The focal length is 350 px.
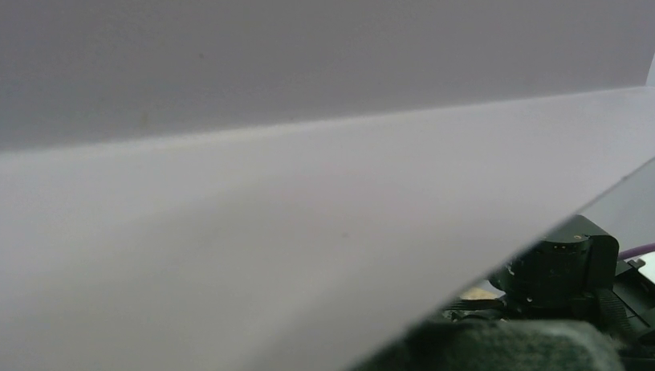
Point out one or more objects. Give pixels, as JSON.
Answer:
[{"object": "lilac panel", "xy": [227, 235]}]

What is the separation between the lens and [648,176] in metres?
0.535

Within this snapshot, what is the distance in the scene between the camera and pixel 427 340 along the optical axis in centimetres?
3.2

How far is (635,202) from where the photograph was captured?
1.805 feet

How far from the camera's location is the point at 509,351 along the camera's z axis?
3.2 centimetres

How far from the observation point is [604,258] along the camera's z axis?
21.7cm

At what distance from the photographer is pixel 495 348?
0.032 m

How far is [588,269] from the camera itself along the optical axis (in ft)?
0.711
